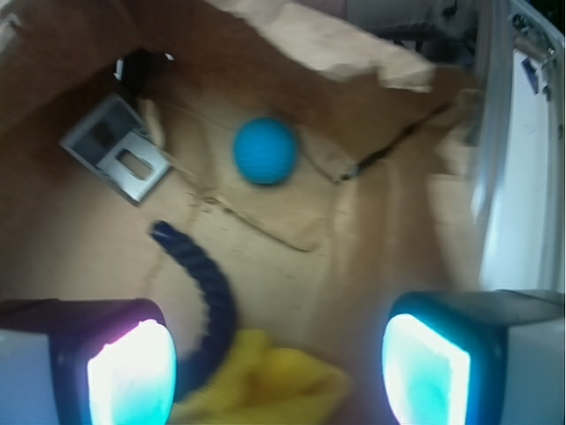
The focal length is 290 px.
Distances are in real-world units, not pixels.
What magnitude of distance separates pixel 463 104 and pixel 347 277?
4.48 inches

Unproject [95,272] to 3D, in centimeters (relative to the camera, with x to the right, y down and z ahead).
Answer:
(-10.8, 3.5, 17.7)

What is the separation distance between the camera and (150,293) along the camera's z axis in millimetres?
176

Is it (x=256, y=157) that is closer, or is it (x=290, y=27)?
(x=290, y=27)

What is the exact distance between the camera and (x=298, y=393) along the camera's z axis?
0.447 ft

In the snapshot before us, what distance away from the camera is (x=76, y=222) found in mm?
180

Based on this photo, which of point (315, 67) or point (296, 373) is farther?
point (296, 373)

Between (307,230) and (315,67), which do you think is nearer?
(315,67)

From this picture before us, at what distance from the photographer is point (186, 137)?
18.7 centimetres

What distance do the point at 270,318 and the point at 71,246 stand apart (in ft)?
0.44

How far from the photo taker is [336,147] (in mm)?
183

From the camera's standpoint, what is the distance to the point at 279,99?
0.592ft

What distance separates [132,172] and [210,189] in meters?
0.05

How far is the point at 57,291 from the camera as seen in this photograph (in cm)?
17.3

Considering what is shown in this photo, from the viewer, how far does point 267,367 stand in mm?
147

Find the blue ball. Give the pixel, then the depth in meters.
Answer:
[266, 150], 0.171 meters

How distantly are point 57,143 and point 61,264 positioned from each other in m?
0.07

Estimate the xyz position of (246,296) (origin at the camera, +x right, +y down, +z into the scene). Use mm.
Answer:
(-14, 49, 181)
